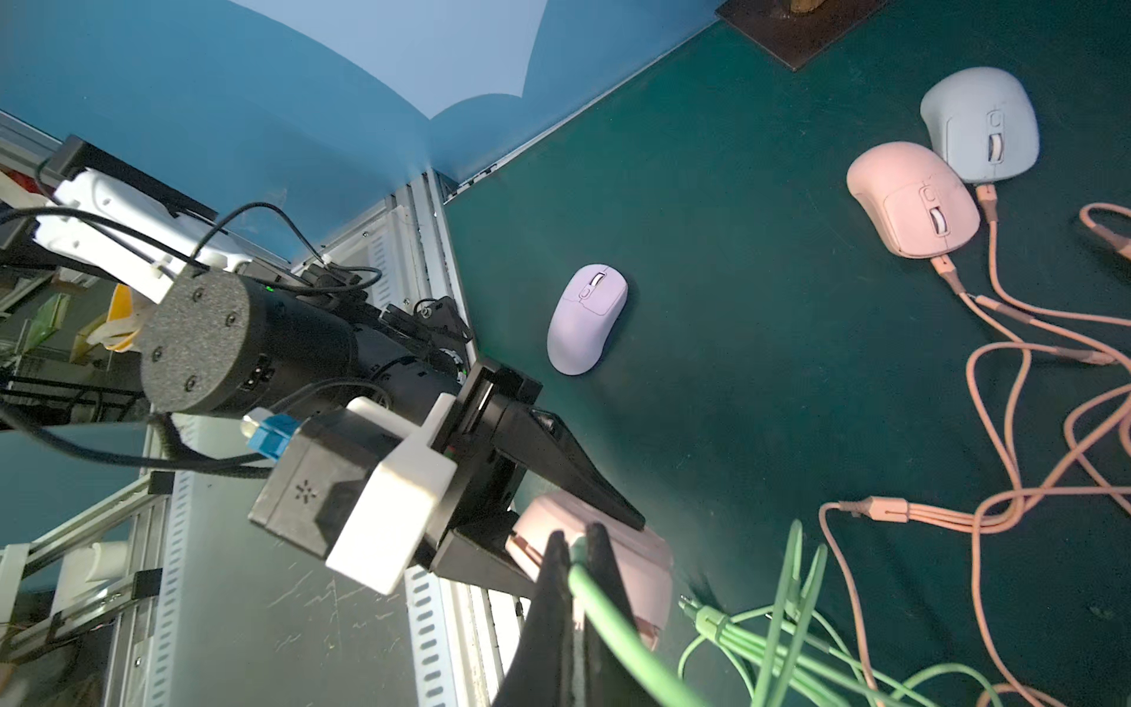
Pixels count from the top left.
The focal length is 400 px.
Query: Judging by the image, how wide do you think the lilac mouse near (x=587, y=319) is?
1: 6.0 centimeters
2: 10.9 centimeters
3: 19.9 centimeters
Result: 1
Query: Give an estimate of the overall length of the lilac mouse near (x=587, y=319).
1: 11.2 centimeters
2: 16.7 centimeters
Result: 1
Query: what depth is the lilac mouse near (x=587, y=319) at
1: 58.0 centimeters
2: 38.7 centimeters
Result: 2
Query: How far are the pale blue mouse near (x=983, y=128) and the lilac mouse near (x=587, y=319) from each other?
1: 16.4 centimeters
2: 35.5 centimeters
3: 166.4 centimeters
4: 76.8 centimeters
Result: 2
